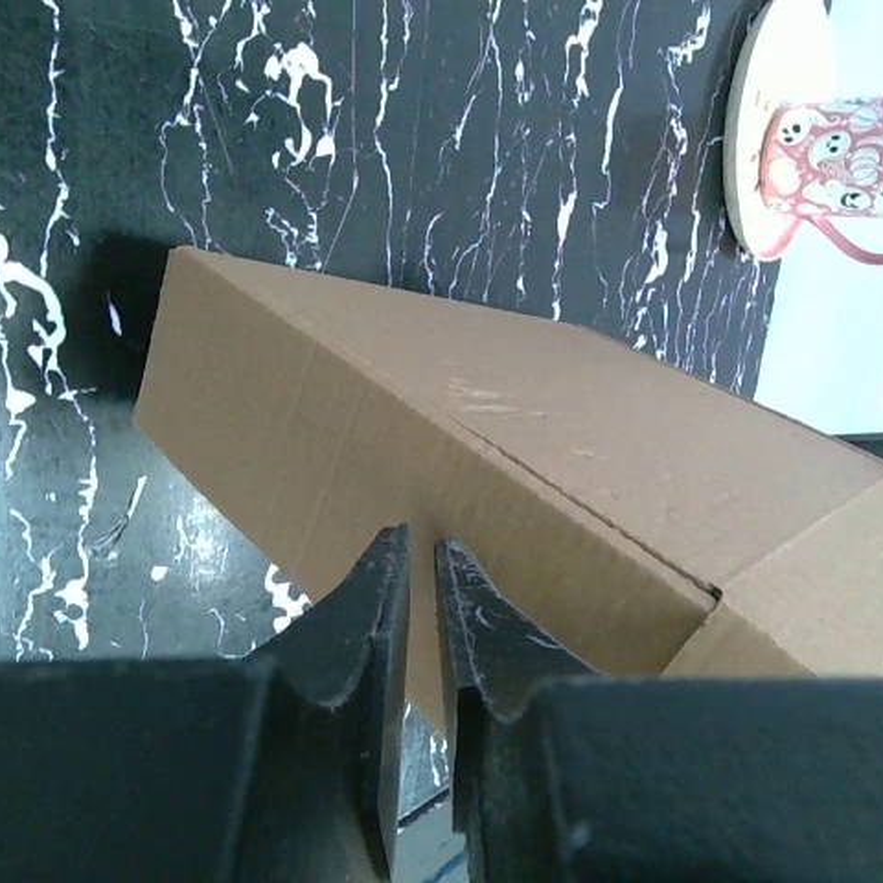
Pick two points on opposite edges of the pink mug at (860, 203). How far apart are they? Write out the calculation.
Real size ≈ 12.9 cm
Edges: (860, 100), (860, 260)
Size in the image = 260 − 100 = 160 px
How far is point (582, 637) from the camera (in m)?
0.133
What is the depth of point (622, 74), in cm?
41.8
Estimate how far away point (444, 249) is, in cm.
34.2
